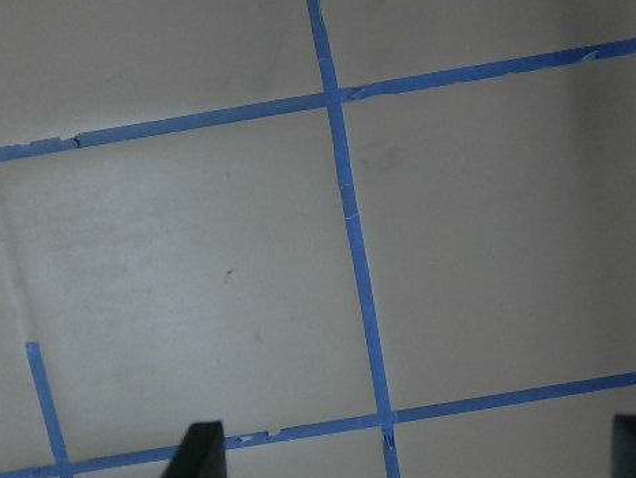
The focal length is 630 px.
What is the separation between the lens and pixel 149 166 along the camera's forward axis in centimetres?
45.1

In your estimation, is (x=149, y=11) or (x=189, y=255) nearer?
(x=149, y=11)

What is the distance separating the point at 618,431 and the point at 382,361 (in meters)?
0.337

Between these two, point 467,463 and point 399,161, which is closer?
point 399,161

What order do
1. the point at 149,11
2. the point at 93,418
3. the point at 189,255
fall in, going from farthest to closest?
the point at 93,418
the point at 189,255
the point at 149,11

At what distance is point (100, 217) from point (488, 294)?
0.283 meters

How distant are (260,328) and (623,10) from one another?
1.105 feet

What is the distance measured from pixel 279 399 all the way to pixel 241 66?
244mm

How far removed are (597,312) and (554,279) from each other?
0.133 ft

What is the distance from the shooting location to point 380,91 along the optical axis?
0.429 metres

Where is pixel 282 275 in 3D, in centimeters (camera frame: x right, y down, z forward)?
(-2.5, 2.6, 46.2)

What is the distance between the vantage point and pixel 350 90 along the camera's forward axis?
43.0 cm

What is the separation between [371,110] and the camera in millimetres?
432

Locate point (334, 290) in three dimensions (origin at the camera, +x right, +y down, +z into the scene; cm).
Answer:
(1.2, 3.7, 46.2)

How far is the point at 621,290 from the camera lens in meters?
0.448

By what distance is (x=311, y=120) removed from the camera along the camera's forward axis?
43.6 cm

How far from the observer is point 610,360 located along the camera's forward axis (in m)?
0.460

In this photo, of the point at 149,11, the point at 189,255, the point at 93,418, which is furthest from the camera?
the point at 93,418

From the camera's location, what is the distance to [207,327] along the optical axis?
0.474m

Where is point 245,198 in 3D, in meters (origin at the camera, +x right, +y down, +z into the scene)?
(-0.051, -0.029, 0.451)

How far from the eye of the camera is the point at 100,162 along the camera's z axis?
1.484ft

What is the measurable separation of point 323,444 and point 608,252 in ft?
0.834
